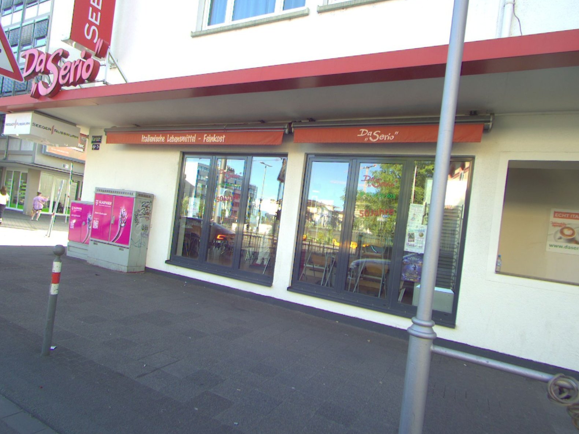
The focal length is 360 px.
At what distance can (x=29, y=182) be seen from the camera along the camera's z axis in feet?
77.0

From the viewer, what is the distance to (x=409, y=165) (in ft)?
18.7

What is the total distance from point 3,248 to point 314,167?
27.1ft

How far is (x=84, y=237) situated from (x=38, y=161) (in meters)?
19.9

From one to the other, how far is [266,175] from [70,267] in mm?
10064

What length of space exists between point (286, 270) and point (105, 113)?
514 cm

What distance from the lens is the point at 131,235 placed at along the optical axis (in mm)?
7607

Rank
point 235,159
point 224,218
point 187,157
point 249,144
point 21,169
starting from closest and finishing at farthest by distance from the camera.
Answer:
point 249,144 < point 235,159 < point 187,157 < point 224,218 < point 21,169

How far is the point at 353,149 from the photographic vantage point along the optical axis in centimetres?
608

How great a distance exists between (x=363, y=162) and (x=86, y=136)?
345 inches

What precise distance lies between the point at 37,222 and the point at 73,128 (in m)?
15.0

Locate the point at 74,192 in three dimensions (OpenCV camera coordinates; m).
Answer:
(-16.15, -1.75, 26.31)

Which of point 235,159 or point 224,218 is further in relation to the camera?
point 224,218

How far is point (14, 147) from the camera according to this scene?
2490 centimetres

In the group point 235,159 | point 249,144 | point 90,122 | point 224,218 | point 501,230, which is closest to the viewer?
point 501,230

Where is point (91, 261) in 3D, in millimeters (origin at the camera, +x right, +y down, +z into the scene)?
(-4582, 990, 8103)

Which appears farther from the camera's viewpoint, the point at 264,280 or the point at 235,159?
the point at 235,159

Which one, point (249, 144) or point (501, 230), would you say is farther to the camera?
point (249, 144)

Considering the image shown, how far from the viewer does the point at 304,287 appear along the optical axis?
20.9 ft

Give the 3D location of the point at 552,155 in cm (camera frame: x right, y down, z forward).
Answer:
(342, -76, 492)

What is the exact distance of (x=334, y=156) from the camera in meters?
6.30

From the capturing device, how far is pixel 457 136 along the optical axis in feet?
6.90

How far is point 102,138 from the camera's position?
29.6ft
